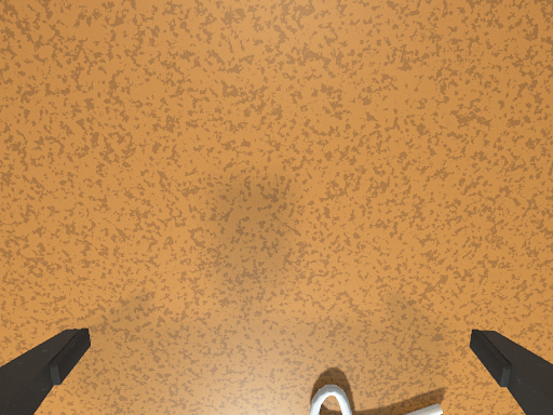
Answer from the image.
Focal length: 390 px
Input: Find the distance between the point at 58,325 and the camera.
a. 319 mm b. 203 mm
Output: b
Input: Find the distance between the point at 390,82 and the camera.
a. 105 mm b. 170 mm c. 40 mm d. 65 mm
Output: b
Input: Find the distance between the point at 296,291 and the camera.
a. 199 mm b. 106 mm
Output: a
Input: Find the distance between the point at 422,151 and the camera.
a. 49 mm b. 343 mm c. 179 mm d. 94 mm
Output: c
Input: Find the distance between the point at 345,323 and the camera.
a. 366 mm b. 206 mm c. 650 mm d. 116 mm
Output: b
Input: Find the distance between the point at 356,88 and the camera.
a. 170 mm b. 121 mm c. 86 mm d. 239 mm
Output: a
